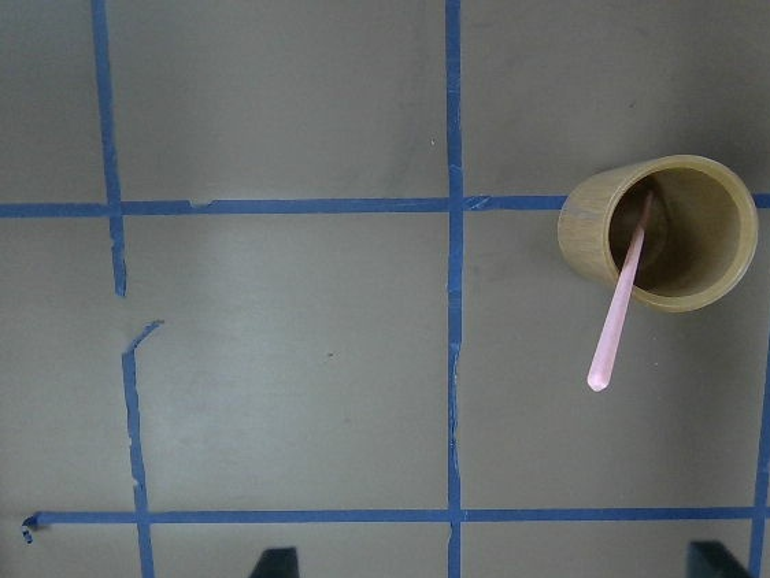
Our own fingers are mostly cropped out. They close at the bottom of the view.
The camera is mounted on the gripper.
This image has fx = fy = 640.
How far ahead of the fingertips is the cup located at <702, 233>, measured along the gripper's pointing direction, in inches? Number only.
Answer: 9.6
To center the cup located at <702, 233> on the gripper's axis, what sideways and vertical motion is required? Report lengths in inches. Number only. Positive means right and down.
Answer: (5.8, -3.5)
